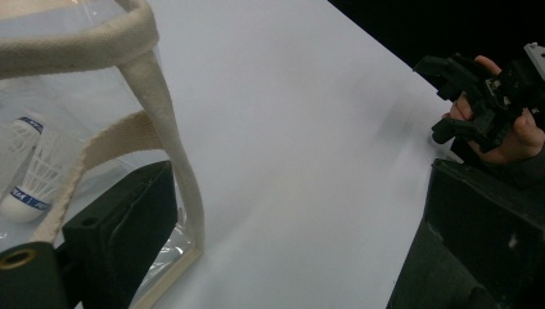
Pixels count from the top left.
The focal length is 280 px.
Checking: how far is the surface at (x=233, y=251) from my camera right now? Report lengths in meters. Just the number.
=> 0.262
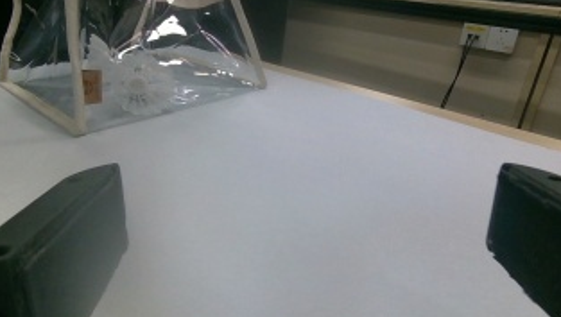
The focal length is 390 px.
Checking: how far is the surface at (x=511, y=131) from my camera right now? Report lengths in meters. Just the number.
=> 0.485
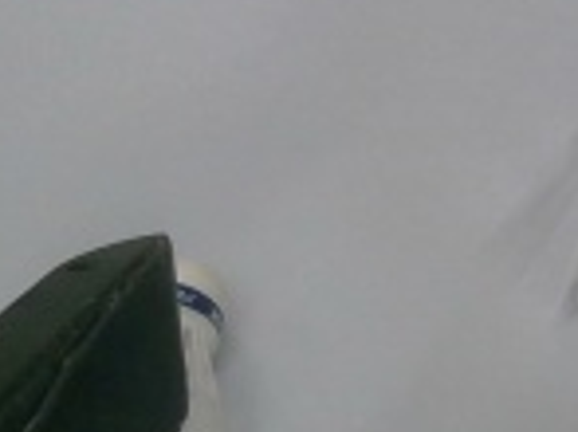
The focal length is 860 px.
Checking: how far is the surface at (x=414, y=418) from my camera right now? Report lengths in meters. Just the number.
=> 0.248
